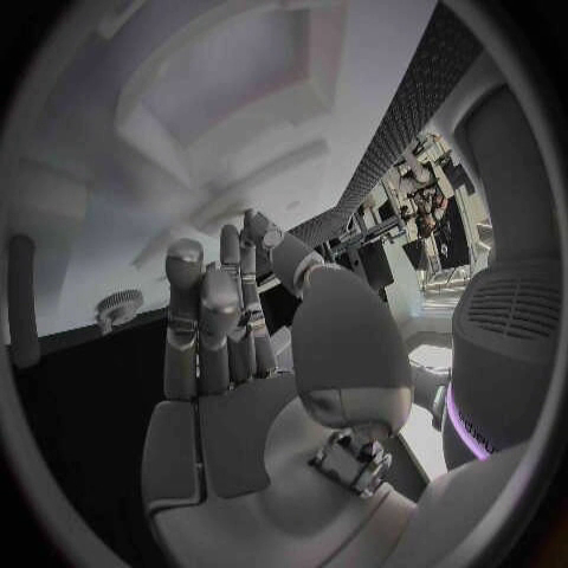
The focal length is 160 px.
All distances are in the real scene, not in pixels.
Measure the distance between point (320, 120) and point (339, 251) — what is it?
116.6cm

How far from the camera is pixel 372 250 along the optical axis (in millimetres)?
1140

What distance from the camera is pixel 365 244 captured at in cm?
116.7

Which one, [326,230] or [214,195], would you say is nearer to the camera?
[214,195]

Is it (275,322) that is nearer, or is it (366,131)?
(366,131)

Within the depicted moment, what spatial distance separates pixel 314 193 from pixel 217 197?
0.104 metres

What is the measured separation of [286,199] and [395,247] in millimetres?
3511

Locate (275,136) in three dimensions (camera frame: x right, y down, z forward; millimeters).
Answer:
(-2, -61, 70)

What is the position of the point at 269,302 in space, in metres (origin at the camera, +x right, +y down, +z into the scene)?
(-0.176, 0.267, 2.670)

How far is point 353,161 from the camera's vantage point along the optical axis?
5.03 inches

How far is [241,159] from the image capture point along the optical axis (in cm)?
7.5

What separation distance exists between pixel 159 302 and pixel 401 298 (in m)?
3.730

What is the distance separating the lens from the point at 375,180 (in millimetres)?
214

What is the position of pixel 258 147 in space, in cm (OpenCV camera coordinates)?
(-1.1, -5.7, 7.2)

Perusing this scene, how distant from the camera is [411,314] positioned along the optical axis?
270.3cm

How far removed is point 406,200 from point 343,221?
8.630 ft

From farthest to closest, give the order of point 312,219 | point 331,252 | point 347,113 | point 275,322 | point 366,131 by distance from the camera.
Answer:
point 275,322, point 331,252, point 312,219, point 366,131, point 347,113

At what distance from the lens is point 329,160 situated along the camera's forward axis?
0.367ft

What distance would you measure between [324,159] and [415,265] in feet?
10.978

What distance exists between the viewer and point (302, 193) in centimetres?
14.5

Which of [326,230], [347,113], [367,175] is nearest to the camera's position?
[347,113]

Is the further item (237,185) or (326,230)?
(326,230)

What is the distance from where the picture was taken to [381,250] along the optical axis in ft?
3.676
